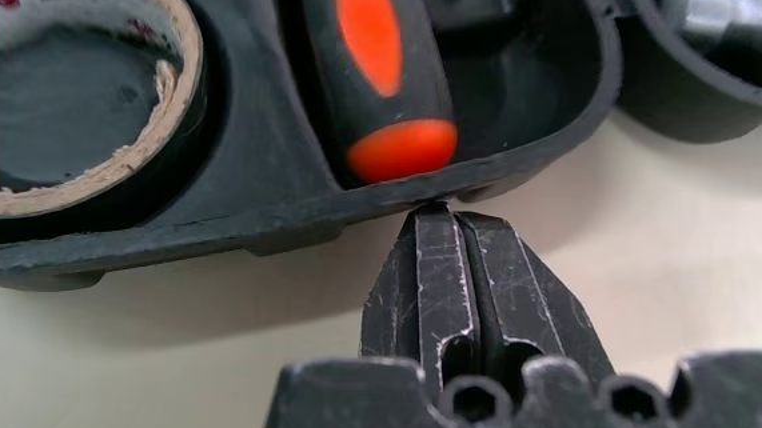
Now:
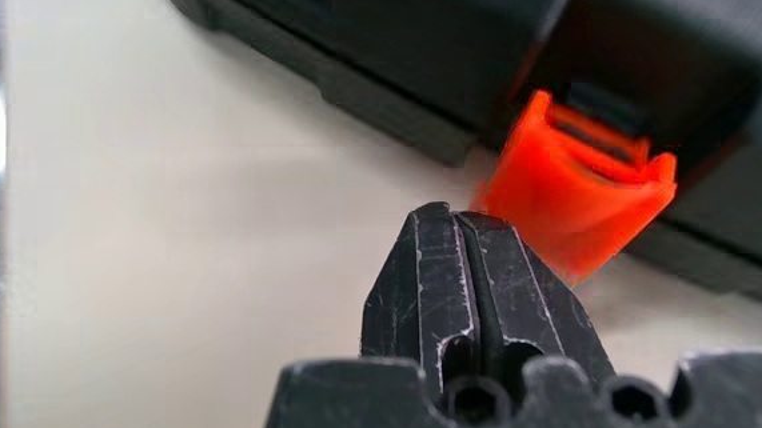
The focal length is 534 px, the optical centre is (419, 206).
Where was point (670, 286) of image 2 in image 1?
hidden
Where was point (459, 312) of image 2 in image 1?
on the gripper
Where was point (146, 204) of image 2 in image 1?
out of view
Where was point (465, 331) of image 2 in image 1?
on the gripper
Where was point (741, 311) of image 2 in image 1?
hidden
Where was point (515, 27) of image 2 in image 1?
moved
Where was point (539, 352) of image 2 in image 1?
on the gripper
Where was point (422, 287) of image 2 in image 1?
on the gripper
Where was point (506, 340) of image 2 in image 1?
on the gripper
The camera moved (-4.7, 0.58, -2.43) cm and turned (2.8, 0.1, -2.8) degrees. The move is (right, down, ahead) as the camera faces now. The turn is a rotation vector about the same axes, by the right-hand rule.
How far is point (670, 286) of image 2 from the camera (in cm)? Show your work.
Same point in image 1: hidden, so can't triangulate
Depth ≈ 13.1 cm
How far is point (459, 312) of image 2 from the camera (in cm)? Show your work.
Same point in image 1: it moves with the camera, so can't triangulate
Depth ≈ 6.4 cm
